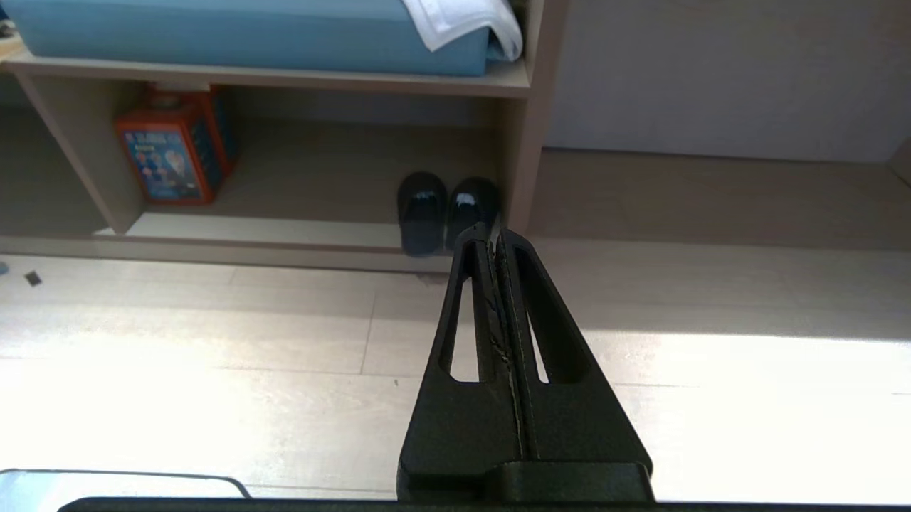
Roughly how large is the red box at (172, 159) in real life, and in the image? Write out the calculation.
True size: about 20.2 cm
Edge pixels: (155, 108), (187, 203)
Size in the image = sqrt((187 - 155)^2 + (203 - 108)^2) = 100 px
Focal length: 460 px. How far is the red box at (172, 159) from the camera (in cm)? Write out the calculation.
Depth = focal length * true size / size in the image = 460 * 20.2 / 100 = 92.9 cm
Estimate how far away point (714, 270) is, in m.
1.045
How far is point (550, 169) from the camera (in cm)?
127.7
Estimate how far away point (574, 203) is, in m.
1.184
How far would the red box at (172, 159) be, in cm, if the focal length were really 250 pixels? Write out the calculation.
Depth = focal length * true size / size in the image = 250 * 20.2 / 100 = 50.5 cm
